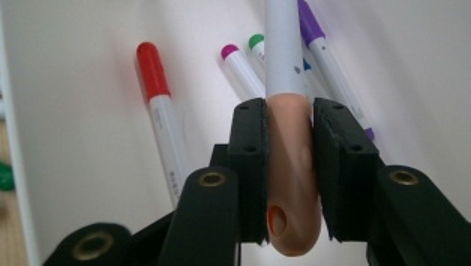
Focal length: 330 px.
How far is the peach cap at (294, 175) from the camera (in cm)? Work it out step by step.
True size ≈ 4.7 cm
Edges: (294, 95), (294, 254)
Apparent size = 254 - 95 = 159 px
Distance from the camera = focal length × true size / apparent size = 330 × 4.7 / 159 = 9.8 cm
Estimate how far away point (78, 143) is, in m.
0.12
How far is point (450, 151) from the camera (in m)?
0.19
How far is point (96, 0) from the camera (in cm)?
20.7
